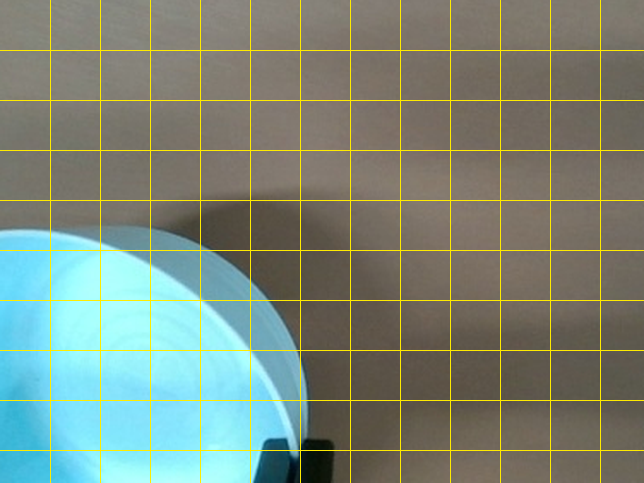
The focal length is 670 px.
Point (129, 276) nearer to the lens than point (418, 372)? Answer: yep
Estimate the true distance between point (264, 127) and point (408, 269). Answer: 0.064 metres
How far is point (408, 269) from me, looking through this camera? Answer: 0.211 metres
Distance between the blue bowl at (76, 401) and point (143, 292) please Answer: 0.043 metres
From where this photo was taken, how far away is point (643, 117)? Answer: 0.189 metres
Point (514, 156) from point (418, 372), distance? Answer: 0.077 metres
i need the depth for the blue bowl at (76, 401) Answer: 0.201 metres
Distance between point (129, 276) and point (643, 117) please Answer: 0.155 metres
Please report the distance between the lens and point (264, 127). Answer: 0.208 metres
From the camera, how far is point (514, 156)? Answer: 0.197 metres
